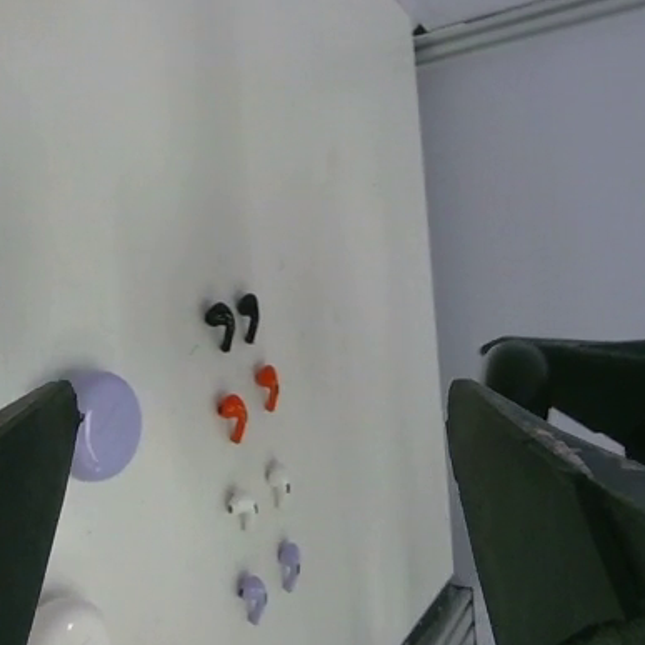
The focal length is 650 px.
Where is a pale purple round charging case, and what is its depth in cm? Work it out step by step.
Position in the image: (109, 435)
Edge pixels: (104, 371), (107, 478)
Span in the image = √((107 − 104)² + (478 − 371)²) = 107 px
Actual span ≈ 4.7 cm
Distance = focal length × actual span ÷ span in the image = 650 × 4.7 ÷ 107 = 28.6 cm
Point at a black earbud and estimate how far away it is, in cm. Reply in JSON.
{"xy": [219, 315], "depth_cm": 39.1}
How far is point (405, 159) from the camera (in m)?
0.762
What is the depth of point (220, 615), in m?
0.381
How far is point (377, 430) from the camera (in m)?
0.623
